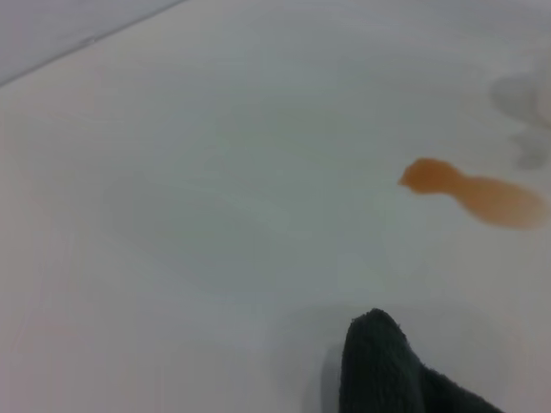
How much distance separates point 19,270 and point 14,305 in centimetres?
2.2

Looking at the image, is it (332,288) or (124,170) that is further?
(124,170)

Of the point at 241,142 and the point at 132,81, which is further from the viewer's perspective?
the point at 132,81

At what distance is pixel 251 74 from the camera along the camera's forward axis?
0.433 m

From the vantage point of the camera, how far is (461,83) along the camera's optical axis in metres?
0.440

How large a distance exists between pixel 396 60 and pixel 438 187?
160mm

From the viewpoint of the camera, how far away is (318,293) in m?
0.275

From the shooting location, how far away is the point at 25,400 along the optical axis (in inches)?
8.92

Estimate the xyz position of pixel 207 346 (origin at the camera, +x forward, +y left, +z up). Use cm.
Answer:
(24.9, 2.9, -6.0)

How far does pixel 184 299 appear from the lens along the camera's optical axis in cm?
26.8

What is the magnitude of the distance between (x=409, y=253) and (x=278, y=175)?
9.1 cm

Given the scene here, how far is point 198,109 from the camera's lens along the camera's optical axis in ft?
1.291

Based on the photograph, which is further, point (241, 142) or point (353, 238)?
point (241, 142)

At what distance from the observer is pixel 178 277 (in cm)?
27.8

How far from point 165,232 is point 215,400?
0.331 ft

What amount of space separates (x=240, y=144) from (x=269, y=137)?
0.020 m

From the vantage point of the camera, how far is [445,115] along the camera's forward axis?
0.404 m

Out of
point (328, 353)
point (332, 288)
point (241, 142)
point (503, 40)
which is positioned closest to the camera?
point (328, 353)

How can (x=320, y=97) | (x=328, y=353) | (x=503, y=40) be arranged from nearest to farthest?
1. (x=328, y=353)
2. (x=320, y=97)
3. (x=503, y=40)

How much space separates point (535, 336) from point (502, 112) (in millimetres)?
198

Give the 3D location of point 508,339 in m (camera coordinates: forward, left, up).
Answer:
(0.261, -0.104, -0.059)

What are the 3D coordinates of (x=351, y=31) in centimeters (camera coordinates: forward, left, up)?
(50.0, -6.4, 14.9)

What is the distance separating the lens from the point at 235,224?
0.309 meters
